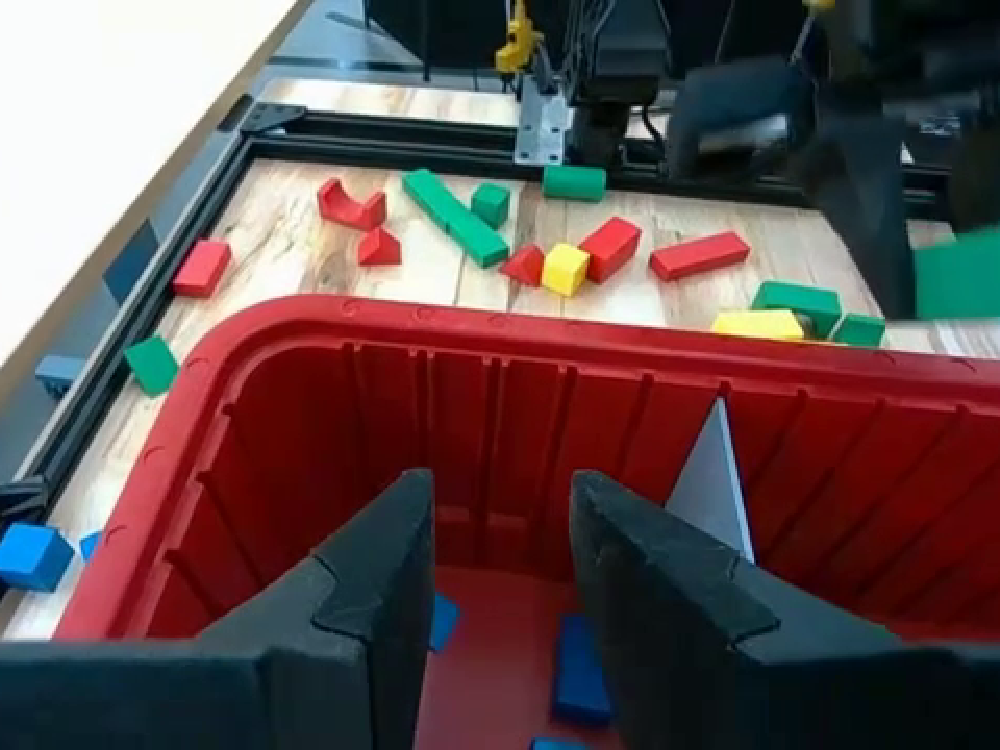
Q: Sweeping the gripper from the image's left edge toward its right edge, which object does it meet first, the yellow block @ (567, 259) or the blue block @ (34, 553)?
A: The blue block
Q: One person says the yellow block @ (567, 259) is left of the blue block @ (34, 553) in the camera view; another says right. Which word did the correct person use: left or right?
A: Right
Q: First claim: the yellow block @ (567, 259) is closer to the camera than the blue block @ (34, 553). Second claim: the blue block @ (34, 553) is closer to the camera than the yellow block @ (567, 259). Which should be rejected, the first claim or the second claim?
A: The first claim
